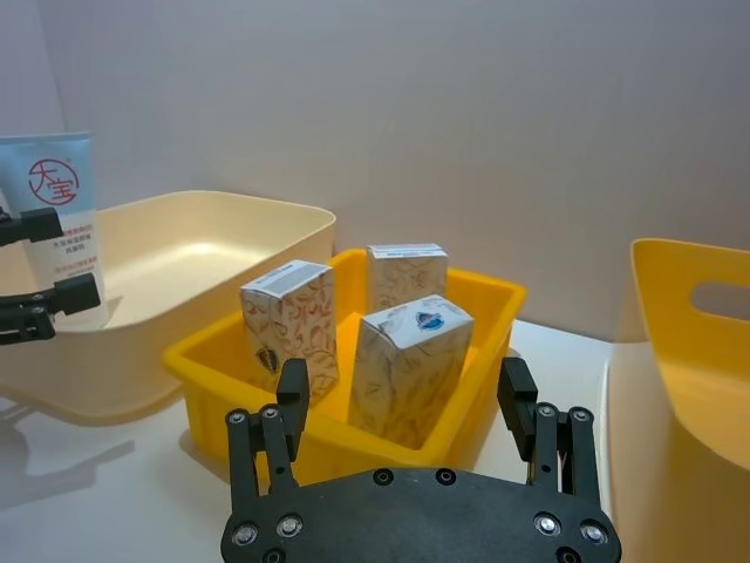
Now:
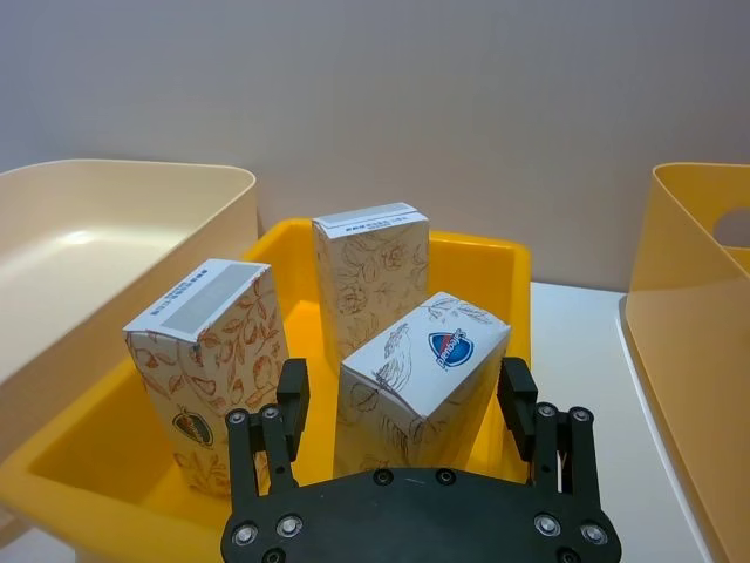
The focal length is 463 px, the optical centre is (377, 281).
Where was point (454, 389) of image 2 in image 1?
[423, 341]
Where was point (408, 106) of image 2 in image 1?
[455, 176]
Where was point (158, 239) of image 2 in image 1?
[258, 255]
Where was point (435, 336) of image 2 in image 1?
[421, 313]
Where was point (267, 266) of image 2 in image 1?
[330, 268]
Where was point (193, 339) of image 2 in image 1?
[279, 297]
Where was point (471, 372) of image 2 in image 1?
[437, 335]
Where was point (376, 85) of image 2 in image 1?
[433, 159]
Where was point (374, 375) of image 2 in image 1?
[377, 325]
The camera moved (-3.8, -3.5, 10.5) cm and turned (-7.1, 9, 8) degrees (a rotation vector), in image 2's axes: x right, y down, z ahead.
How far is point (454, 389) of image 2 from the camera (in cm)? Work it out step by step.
In image 1: (423, 341)
Lens distortion: small
Corrected for the turn = (423, 341) rotated by (7.1, -9, -8) degrees = (354, 281)
Parallax in y = 281 - 389 = -108 px
Pixels from centre = 281 - 281 = 0 px
Depth = (focal length × move down - pixels from centre × move ahead) / parallax = (463 × (-3.5) - 0 × 10.5) / (-108) = (-1620.5 - 0) / (-108) = -1620.5 / (-108) = 15.0 cm
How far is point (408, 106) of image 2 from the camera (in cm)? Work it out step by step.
In image 1: (455, 176)
Lens distortion: small
Corrected for the turn = (455, 176) rotated by (7.1, -9, -8) degrees = (363, 110)
Parallax in x = 363 - 408 = -45 px
Pixels from centre = 363 - 377 = -14 px
Depth = (focal length × move right - pixels from centre × move ahead) / parallax = (463 × (-3.8) - (-14) × 10.5) / (-45) = (-1759.4 - (-147)) / (-45) = -1612.4 / (-45) = 35.8 cm
